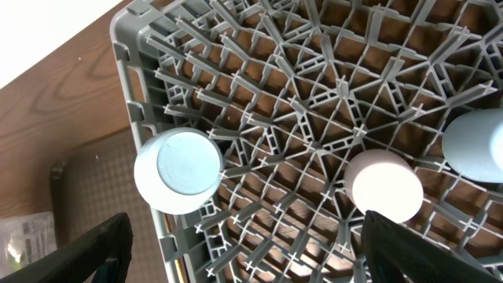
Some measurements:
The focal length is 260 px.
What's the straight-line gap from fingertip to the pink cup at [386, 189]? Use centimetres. Something like 18.2 cm.
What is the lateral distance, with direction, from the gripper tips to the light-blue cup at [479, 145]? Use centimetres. For the light-blue cup at [479, 145]: 19.5 cm to the right.
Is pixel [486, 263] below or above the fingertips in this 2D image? In the 2D image, pixel [486, 263] is below the fingertips.
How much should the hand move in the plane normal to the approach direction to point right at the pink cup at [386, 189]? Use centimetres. Aligning the claw with the pink cup at [386, 189] in the gripper frame takes 12.2 cm to the right and 6.3 cm down.
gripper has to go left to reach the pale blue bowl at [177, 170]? Yes.
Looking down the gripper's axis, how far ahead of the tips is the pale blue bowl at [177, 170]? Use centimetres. 19.8 cm more.
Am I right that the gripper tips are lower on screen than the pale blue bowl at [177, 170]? Yes.
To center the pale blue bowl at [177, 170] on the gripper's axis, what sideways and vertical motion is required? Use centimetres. The sideways and vertical offset from the gripper's axis to the pale blue bowl at [177, 170] is 9.0 cm to the left and 9.4 cm down.
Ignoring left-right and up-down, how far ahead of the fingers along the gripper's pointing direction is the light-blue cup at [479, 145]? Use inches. 4.8 in more.
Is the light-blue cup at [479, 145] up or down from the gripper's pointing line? In the tool frame, the vertical direction toward the light-blue cup at [479, 145] is down.
